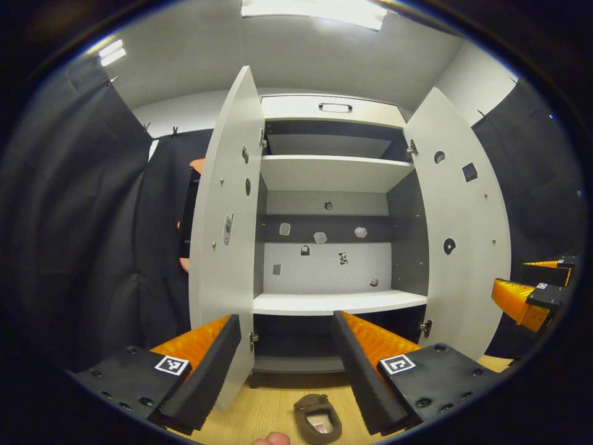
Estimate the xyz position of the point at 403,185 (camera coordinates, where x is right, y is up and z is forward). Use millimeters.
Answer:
(399, 158, 654)

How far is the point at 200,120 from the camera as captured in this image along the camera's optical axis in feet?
4.43

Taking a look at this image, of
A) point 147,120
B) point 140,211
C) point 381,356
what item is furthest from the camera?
point 147,120

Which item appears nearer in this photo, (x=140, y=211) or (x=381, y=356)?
(x=381, y=356)

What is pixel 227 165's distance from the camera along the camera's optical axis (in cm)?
30.0

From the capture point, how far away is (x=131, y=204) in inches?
34.19

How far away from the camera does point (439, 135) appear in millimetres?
402

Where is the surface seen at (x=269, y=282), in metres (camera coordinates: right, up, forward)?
(-0.103, -0.264, 0.734)

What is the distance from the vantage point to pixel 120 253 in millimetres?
757

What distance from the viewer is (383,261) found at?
77.5 cm

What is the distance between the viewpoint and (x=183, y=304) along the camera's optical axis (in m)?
0.96

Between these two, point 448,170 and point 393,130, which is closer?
point 448,170

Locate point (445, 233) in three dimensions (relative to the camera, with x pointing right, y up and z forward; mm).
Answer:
(393, -32, 413)

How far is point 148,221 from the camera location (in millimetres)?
948

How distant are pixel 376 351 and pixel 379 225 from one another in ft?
2.56

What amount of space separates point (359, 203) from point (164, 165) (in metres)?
1.25

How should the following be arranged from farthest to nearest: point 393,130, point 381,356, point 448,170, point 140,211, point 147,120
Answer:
1. point 147,120
2. point 140,211
3. point 393,130
4. point 448,170
5. point 381,356

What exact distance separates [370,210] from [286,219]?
363 millimetres

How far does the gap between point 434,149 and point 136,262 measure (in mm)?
1466

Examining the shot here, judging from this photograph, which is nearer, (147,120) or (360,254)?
(360,254)

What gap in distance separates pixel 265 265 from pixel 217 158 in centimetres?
56.5

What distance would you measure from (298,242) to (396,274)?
16.55 inches

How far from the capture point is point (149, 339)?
74.2 centimetres
